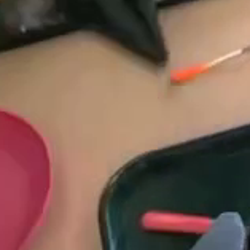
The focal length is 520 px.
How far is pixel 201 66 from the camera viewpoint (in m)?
0.70

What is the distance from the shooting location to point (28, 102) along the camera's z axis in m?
0.75

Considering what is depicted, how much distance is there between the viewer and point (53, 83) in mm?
759

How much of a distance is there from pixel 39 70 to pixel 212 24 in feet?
0.85

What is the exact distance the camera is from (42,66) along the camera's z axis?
2.589 feet

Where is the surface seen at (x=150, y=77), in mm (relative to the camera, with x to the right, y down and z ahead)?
(37, -64, 715)

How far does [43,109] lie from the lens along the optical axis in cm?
73.0

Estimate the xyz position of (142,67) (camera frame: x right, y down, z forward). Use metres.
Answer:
(0.027, -0.079, 0.731)

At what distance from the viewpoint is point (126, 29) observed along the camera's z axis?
14.91 inches

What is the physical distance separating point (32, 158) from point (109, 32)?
0.29 metres

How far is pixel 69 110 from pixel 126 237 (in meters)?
0.24

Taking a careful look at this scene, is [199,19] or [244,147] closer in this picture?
[244,147]

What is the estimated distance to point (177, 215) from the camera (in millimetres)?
528

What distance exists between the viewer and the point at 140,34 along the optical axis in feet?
1.25

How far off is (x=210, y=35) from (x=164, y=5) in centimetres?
10.2
